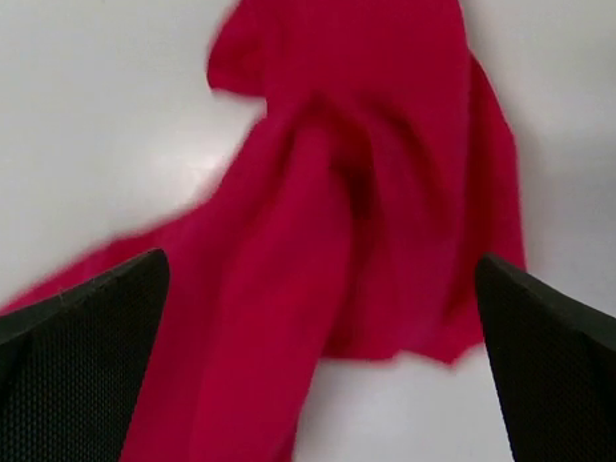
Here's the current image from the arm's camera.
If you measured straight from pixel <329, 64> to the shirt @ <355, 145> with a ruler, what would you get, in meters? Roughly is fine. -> About 0.04m.
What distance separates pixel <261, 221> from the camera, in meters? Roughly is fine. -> It's roughly 0.30m from the lens.
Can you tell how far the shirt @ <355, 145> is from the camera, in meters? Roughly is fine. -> 0.27m, roughly.
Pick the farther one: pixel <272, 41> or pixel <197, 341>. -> It would be pixel <197, 341>.
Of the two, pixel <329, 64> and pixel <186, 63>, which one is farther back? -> Pixel <186, 63> is the farther one.
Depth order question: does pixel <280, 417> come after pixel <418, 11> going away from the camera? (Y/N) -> Y.
